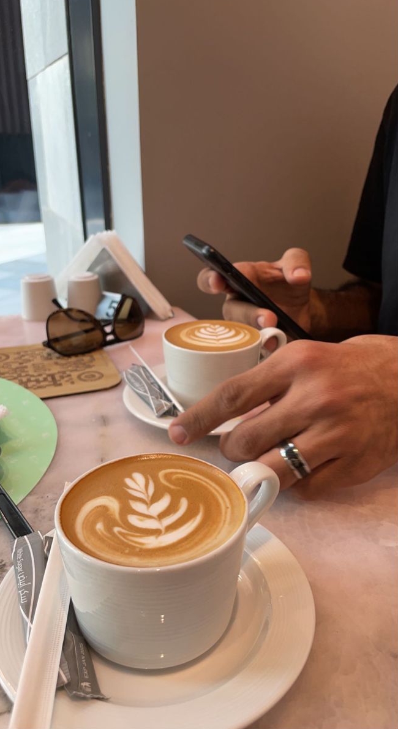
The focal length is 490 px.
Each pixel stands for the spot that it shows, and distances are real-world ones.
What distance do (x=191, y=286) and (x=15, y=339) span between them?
1.54ft

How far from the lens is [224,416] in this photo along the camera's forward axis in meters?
0.51

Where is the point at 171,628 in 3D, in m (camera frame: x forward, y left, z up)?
(0.29, 0.02, -0.15)

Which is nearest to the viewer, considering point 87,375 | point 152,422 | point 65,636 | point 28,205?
point 65,636

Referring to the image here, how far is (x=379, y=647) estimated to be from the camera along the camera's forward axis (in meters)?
0.35

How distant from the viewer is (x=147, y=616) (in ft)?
0.92

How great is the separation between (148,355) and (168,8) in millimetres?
712

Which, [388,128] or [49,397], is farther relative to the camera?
[388,128]

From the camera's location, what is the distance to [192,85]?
106cm

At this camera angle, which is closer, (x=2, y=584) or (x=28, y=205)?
(x=2, y=584)

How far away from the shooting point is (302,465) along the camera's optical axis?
49cm

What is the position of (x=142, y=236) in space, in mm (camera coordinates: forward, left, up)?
(1130, 131, 297)

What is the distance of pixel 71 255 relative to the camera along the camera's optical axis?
53.3 inches

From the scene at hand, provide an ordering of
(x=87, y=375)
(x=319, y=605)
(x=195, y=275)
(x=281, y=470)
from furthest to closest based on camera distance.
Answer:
(x=195, y=275), (x=87, y=375), (x=281, y=470), (x=319, y=605)

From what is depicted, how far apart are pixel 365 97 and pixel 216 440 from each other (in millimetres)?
1187

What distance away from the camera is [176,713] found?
0.88 ft

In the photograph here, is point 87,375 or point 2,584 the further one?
point 87,375

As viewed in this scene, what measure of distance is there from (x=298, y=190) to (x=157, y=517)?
119 cm

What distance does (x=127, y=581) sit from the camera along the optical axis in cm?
27

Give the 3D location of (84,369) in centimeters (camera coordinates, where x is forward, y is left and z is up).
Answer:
(79, 19, -1)

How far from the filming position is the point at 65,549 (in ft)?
0.94

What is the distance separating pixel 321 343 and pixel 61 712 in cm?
41

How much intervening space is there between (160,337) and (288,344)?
1.50 feet
